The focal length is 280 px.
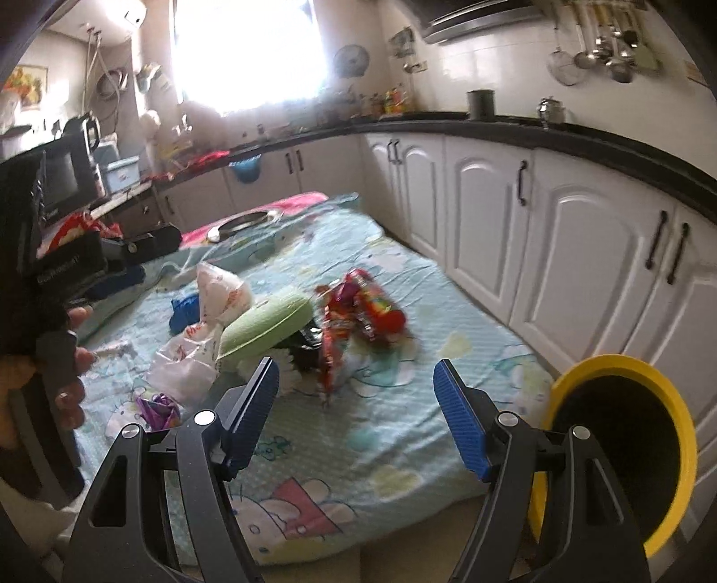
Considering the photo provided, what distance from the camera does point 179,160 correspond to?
1.412 m

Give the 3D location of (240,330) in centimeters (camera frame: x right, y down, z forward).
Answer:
(-9.0, 2.8, 20.0)

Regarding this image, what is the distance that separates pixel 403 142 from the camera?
43.08 inches

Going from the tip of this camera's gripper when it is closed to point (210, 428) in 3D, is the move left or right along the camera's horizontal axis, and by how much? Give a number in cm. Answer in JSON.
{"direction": "left", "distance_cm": 4.5}

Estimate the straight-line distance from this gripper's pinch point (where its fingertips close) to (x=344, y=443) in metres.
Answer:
0.090

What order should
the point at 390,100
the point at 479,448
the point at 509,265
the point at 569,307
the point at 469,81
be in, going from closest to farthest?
1. the point at 479,448
2. the point at 569,307
3. the point at 509,265
4. the point at 469,81
5. the point at 390,100

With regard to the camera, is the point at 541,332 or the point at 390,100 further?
the point at 390,100

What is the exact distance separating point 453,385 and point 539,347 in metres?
0.840

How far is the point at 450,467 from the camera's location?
0.155m

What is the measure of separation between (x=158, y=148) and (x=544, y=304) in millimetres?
2401

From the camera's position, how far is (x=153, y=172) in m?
1.343

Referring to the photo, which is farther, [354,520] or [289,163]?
[289,163]

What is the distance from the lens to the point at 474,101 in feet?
2.990

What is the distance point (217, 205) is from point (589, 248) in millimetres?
1714

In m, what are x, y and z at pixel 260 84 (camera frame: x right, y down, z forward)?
(-0.728, -1.598, 1.546)

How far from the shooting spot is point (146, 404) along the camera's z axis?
0.589 ft

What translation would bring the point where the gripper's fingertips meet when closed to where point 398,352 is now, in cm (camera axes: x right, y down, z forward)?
(3.8, 1.8, 12.4)

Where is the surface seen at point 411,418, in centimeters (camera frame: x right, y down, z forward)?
(4.2, 9.4, 19.1)

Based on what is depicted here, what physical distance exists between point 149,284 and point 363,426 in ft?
1.606

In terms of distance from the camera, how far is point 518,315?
79.3cm

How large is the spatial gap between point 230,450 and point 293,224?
489mm

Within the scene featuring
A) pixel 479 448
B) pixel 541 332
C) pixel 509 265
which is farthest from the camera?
pixel 509 265

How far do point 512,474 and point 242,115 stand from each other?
90.29 inches

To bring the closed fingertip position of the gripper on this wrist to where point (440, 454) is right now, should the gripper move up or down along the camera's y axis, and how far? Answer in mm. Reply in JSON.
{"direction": "down", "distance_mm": 76}

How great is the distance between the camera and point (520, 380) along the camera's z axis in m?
0.201

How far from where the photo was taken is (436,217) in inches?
43.10

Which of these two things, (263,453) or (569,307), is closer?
(263,453)
